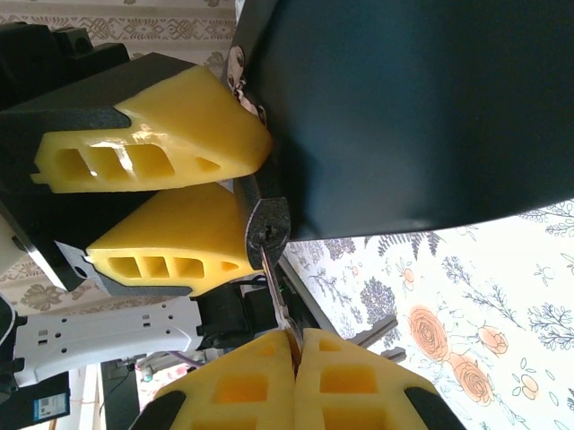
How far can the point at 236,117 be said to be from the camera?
0.104 metres

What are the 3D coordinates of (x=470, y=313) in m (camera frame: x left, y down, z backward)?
(-0.110, 0.060, -0.212)

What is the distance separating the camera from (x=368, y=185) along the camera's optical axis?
7.1cm

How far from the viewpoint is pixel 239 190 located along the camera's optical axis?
10.7 centimetres

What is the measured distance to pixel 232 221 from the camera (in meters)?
0.124

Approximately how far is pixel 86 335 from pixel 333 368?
0.415m

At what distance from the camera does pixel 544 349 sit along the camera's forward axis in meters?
0.171

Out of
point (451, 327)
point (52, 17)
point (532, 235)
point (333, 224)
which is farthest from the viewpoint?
point (52, 17)

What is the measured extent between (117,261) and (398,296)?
21.9 cm

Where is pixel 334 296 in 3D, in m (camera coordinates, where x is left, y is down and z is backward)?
(-0.051, 0.092, -0.392)

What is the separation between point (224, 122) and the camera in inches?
3.94

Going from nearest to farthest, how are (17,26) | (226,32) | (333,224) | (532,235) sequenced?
1. (333,224)
2. (17,26)
3. (532,235)
4. (226,32)

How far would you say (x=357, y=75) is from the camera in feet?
0.215

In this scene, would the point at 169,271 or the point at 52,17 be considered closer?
the point at 169,271

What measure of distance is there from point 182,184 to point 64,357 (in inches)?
15.10

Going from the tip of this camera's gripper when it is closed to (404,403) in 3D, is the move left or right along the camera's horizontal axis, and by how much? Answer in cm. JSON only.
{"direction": "right", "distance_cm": 1.8}

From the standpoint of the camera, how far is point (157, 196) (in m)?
0.141

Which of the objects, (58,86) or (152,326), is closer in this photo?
(58,86)

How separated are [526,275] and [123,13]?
0.664 metres

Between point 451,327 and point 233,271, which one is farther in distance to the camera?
point 451,327

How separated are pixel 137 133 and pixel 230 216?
0.151ft

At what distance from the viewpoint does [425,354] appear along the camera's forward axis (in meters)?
0.259

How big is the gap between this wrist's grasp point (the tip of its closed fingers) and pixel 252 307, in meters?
0.425

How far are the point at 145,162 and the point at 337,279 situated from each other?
1.007 feet

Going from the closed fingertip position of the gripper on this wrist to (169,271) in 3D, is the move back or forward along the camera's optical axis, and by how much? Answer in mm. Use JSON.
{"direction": "forward", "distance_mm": 29}

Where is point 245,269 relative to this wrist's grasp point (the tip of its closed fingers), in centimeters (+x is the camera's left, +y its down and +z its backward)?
(1.6, -1.7, -2.3)

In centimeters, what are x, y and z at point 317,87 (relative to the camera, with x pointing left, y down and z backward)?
(-0.6, -2.9, -8.0)
